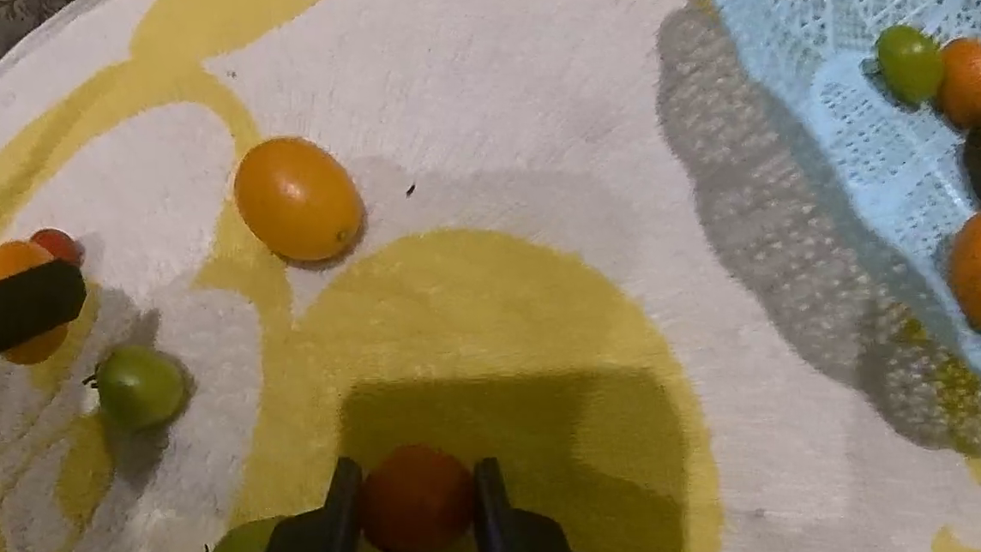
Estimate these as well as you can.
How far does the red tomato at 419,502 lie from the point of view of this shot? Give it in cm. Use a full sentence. In camera coordinates, the red tomato at 419,502 has a depth of 11.0 cm.
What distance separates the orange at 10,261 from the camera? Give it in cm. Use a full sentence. From the lens, the orange at 10,261 is about 12.5 cm away.
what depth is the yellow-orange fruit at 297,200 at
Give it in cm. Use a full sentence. Measured from the camera, the yellow-orange fruit at 297,200 is 14.6 cm away.
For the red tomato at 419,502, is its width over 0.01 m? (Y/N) Y.
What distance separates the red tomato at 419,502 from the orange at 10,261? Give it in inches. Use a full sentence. The distance of the red tomato at 419,502 from the orange at 10,261 is about 5.4 in.
